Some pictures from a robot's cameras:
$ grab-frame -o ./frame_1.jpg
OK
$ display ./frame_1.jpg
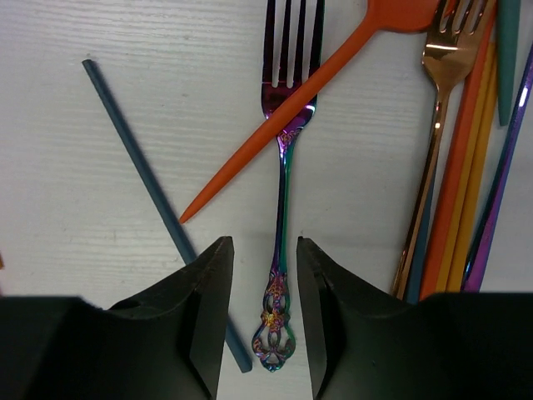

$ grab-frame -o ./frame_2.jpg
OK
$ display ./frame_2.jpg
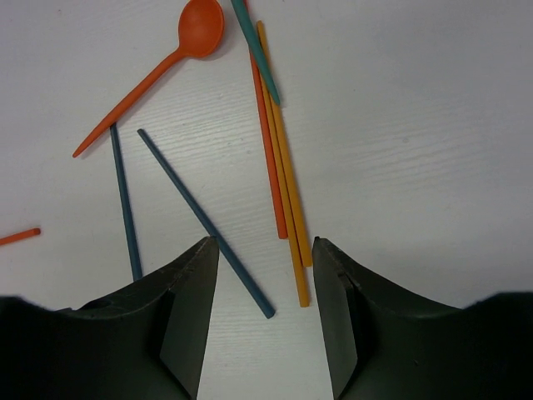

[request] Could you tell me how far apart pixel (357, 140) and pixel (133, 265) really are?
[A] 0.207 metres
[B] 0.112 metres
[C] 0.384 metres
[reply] A
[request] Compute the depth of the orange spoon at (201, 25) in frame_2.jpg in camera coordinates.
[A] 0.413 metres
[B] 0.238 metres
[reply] B
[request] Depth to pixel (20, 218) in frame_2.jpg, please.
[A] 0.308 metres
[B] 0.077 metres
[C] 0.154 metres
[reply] A
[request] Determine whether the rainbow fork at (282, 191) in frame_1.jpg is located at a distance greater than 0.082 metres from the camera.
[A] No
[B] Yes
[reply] B
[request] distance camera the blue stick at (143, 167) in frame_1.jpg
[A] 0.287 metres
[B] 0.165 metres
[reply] B
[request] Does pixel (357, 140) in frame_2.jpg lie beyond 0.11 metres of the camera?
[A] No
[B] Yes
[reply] B
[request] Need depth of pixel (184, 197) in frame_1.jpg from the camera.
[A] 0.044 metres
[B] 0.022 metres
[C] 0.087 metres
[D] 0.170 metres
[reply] D
